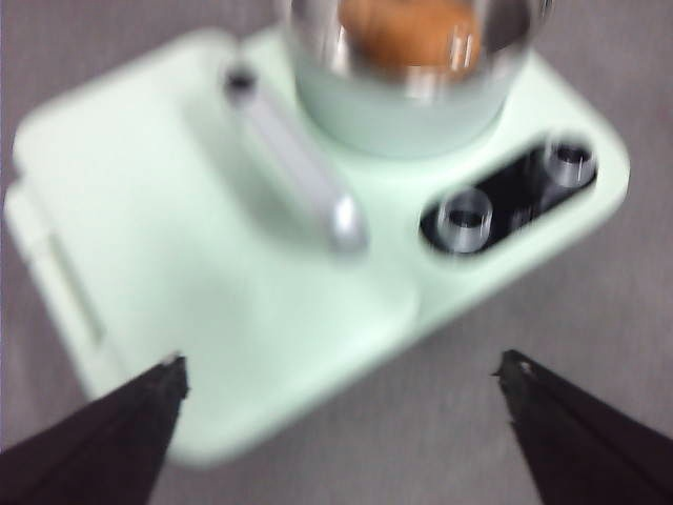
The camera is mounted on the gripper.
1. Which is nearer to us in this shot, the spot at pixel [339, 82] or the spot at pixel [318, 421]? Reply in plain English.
Between the spot at pixel [339, 82] and the spot at pixel [318, 421], the lens is nearest to the spot at pixel [339, 82].
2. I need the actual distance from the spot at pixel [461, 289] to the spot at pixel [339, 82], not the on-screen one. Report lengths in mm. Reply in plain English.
The Euclidean distance from the spot at pixel [461, 289] to the spot at pixel [339, 82] measures 143 mm.
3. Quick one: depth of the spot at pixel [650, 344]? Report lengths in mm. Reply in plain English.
From the viewpoint of this photo, the spot at pixel [650, 344] is 339 mm away.
